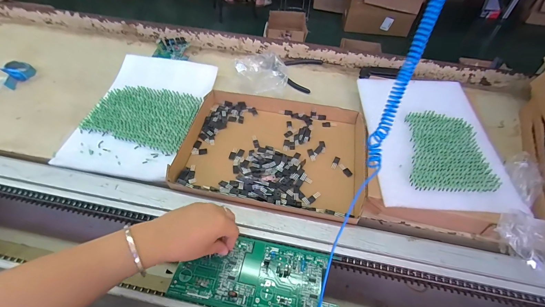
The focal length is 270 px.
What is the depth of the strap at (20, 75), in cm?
60.5
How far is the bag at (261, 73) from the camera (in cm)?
59.8
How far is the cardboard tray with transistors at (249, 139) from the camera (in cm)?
49.9
